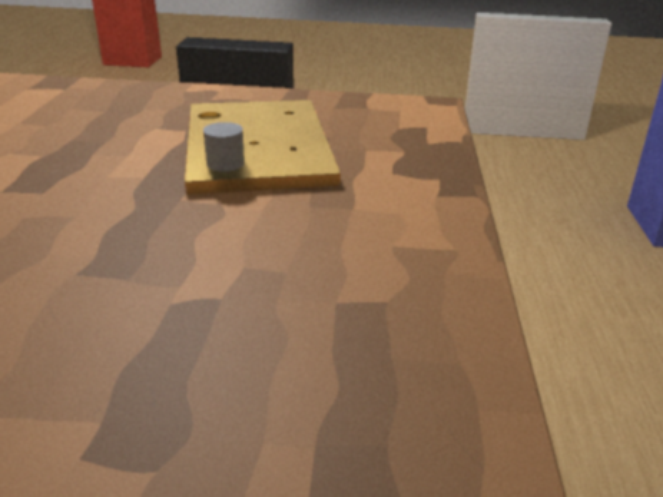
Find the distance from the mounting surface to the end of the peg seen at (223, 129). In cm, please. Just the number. 3.4
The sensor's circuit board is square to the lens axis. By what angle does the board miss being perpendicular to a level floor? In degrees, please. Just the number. 32
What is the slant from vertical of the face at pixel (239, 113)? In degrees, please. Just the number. 90
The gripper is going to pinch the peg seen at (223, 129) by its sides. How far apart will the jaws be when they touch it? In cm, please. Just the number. 3.6
